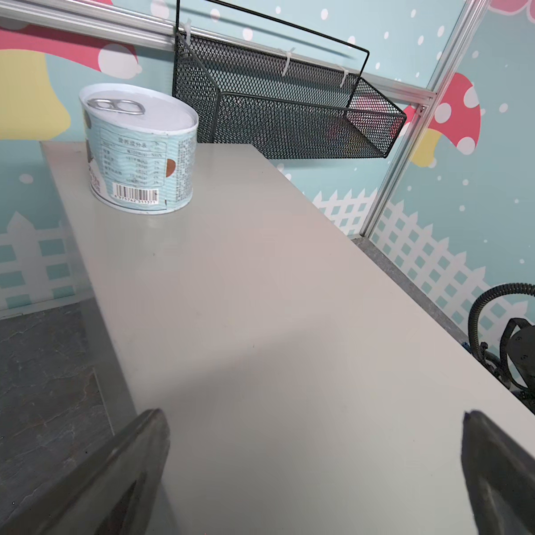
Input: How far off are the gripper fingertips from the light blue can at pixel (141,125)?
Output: Around 8.0 in
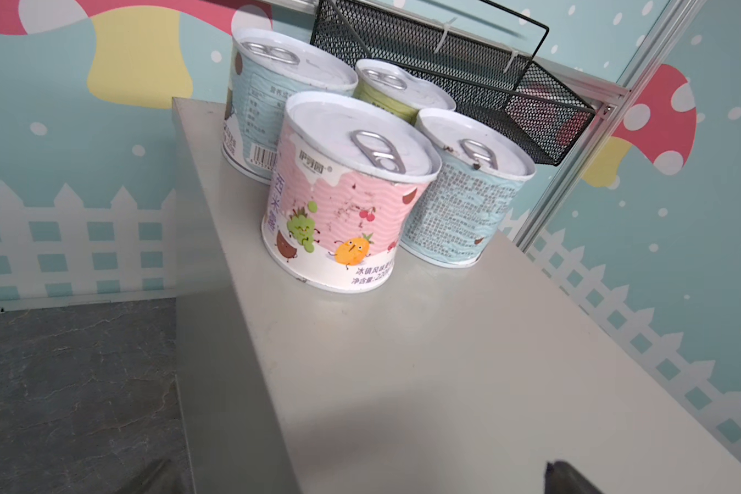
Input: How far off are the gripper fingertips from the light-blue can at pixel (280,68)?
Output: Around 7.2 in
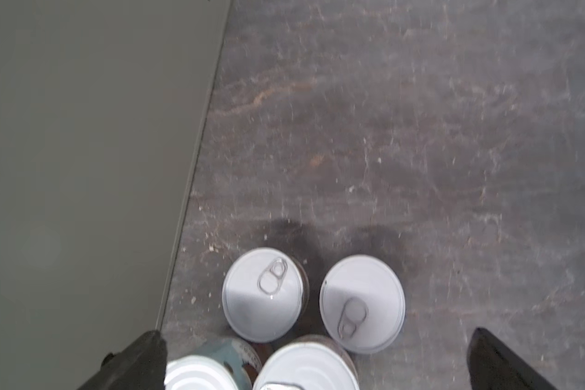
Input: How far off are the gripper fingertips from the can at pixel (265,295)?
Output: Around 7.9 in
